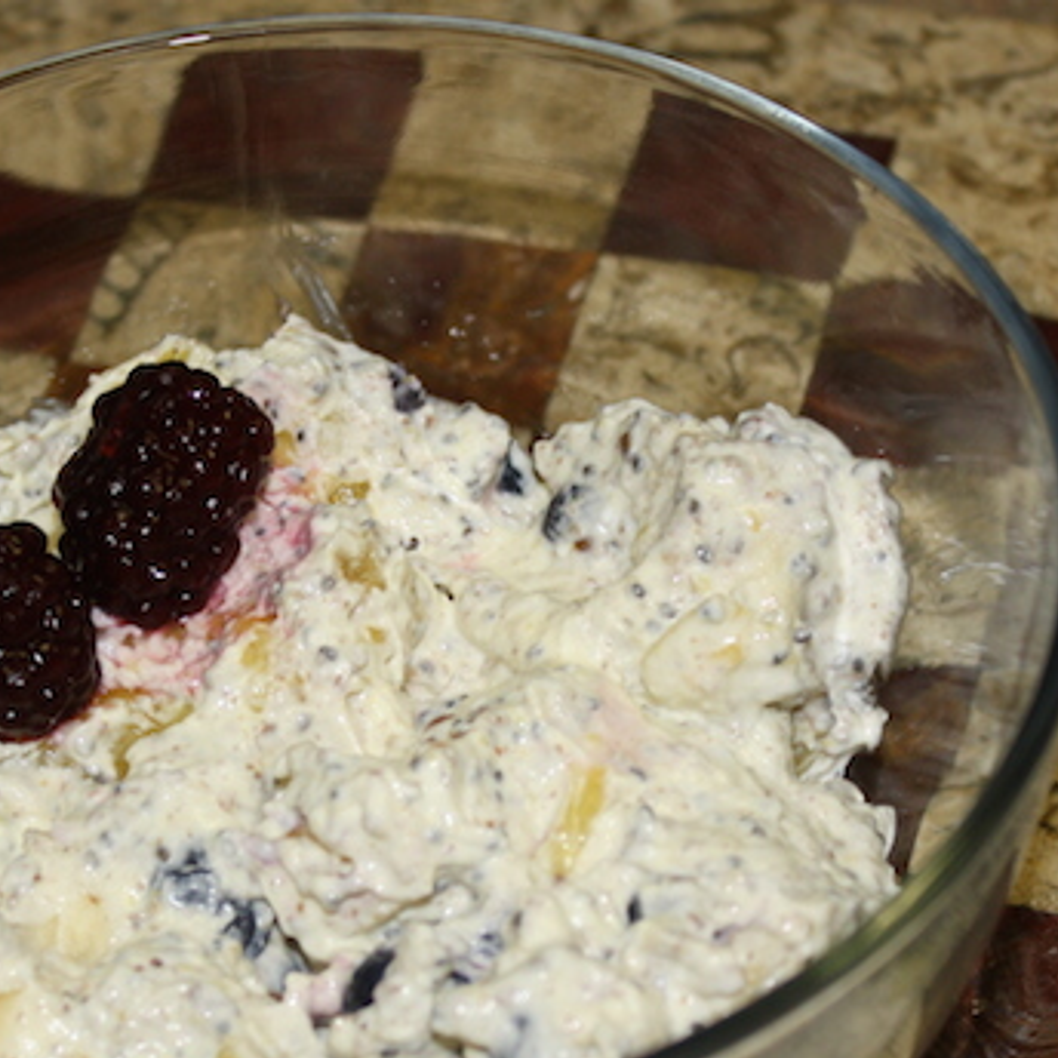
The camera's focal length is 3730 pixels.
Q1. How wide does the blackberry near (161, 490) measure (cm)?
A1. 2.0 cm wide.

